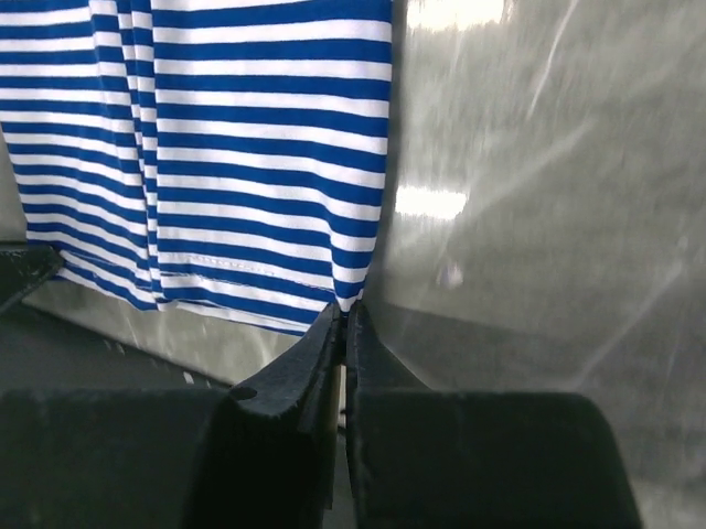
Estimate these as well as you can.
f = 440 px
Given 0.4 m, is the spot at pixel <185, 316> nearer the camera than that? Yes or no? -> Yes.
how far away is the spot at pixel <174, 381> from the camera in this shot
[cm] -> 21.2 cm.
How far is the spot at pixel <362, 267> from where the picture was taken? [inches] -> 5.4 in.
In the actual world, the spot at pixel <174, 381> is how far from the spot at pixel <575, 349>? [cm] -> 18.0 cm.
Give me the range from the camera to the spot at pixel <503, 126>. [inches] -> 4.4 in.
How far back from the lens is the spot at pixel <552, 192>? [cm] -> 11.1 cm.
